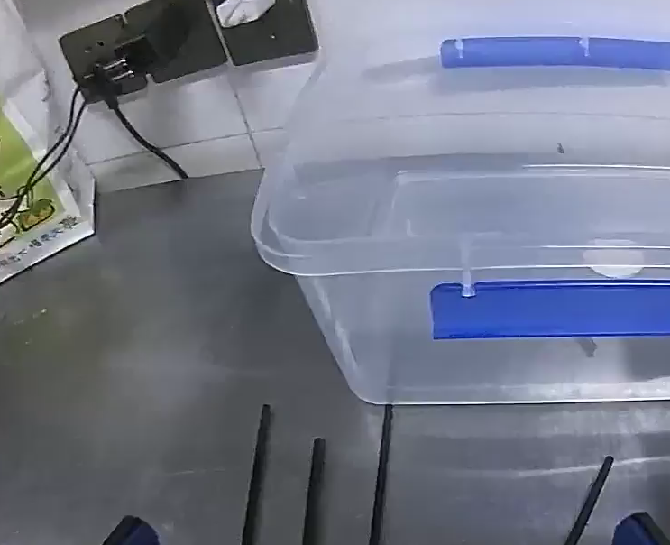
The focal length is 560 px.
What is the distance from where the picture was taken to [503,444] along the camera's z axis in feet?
0.984

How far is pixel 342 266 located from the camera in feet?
0.749

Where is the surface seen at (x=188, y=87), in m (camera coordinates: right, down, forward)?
(-0.148, -0.191, 0.533)

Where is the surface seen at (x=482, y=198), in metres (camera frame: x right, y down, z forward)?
(0.130, -0.069, 0.484)

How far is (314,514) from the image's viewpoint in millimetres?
292

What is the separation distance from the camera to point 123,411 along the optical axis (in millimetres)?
380

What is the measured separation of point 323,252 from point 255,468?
16.1cm

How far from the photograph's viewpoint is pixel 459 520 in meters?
0.271

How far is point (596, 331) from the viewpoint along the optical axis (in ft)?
0.712

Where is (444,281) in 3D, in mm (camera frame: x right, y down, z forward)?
(45, 3, 227)

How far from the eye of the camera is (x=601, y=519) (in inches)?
9.85

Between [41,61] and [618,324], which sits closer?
[618,324]

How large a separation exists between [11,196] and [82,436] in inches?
11.36

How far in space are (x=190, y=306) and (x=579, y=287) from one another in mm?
325

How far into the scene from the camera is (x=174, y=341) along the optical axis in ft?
1.390

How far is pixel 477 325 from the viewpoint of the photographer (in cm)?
23.0

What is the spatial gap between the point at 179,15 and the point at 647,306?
438 mm

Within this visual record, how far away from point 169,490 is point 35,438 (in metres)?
0.146

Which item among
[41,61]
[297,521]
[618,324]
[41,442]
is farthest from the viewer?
[41,61]

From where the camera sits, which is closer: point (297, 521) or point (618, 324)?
point (618, 324)

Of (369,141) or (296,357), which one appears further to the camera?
(369,141)

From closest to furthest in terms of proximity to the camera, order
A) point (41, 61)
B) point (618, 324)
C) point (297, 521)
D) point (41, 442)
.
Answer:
point (618, 324) → point (297, 521) → point (41, 442) → point (41, 61)

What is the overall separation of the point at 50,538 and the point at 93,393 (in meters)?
0.122
